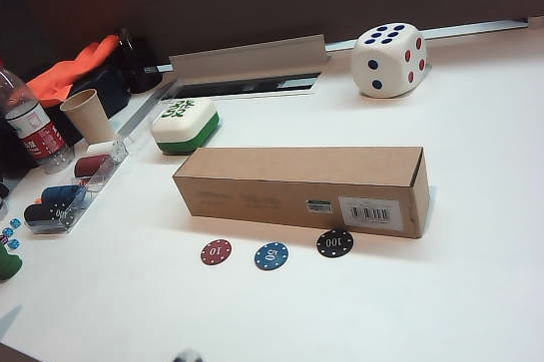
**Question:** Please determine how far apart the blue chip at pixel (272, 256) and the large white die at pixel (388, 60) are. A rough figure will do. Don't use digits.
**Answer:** thirty-three centimetres

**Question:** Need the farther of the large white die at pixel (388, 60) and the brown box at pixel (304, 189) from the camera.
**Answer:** the large white die

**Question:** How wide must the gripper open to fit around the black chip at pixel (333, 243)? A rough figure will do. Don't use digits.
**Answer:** four centimetres

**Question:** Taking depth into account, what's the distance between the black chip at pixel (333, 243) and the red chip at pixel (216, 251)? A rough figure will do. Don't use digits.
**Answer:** fourteen centimetres

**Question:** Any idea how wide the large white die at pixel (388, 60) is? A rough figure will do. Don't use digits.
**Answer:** twelve centimetres

